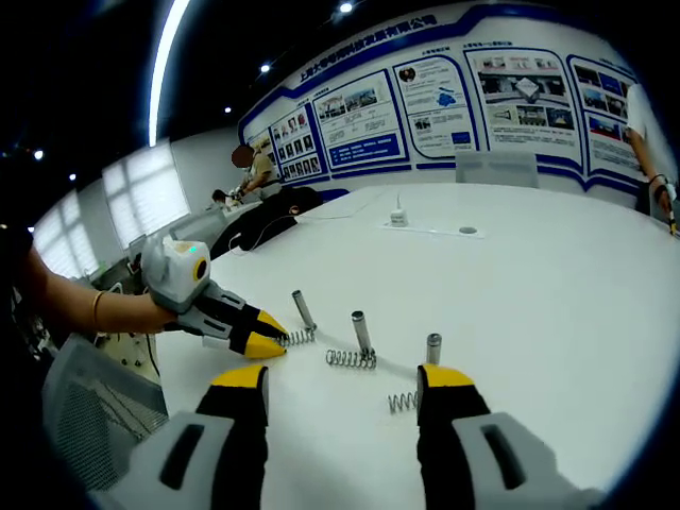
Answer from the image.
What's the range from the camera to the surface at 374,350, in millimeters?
227
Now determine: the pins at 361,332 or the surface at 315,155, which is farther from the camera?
surface at 315,155
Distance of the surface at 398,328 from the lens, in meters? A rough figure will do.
0.25
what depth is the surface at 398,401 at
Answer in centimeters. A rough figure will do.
16
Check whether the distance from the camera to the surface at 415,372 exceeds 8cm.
Yes
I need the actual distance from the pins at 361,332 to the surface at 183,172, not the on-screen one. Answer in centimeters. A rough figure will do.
478
